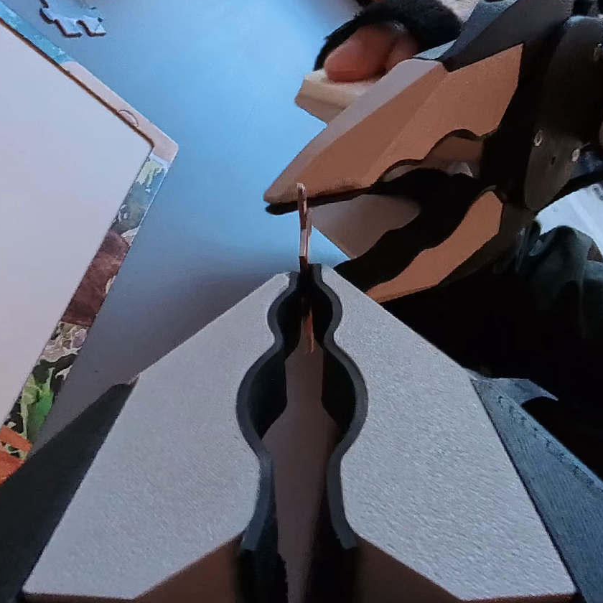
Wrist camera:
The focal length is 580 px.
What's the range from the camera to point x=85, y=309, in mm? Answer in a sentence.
Point x=85, y=309 lies at roughly 323 millimetres from the camera.

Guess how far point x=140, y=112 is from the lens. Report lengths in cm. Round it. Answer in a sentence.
The range from the camera to point x=140, y=112 is 41 centimetres.

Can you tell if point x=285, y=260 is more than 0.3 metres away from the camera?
yes

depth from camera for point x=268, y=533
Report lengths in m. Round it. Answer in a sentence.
Point x=268, y=533 appears at a camera distance of 0.07 metres.

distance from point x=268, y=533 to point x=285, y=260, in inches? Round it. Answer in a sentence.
The segment joining point x=268, y=533 and point x=285, y=260 has a length of 15 inches.

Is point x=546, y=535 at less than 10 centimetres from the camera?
yes

